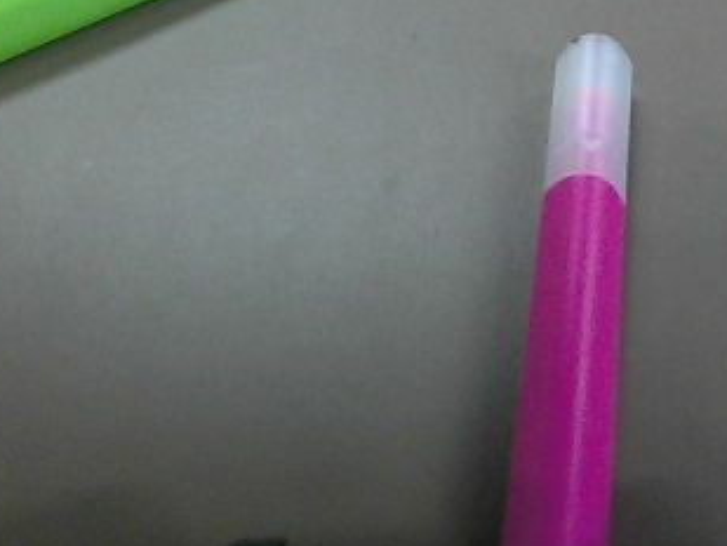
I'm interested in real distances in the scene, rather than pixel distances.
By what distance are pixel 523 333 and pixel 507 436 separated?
0.065 ft

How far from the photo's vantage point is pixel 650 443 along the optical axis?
7.09 inches

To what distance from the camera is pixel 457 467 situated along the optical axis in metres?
0.182

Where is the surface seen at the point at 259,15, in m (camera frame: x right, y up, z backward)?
(-0.023, 0.057, -0.243)

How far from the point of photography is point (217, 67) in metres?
0.236

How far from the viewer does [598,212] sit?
0.626 ft

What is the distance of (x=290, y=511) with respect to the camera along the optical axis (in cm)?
18.2

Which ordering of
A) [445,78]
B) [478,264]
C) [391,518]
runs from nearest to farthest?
[391,518] < [478,264] < [445,78]

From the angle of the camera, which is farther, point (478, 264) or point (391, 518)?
point (478, 264)

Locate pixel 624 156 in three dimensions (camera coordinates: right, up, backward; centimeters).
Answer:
(4.9, 2.2, -20.2)

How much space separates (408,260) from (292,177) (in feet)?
0.100

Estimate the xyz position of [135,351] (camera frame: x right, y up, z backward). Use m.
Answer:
(-0.040, -0.014, -0.201)

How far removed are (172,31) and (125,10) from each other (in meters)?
0.013

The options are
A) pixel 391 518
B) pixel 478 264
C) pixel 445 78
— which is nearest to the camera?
pixel 391 518

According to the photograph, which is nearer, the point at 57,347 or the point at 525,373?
the point at 525,373

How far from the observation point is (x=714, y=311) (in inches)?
7.53

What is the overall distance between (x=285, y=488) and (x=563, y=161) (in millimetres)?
75

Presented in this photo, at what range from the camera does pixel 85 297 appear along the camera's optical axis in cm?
20.8

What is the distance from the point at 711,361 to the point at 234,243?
91 mm

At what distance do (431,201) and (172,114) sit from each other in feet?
0.192

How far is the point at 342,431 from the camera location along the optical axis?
18.8 cm

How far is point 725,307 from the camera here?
0.192 meters

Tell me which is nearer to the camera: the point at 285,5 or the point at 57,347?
the point at 57,347
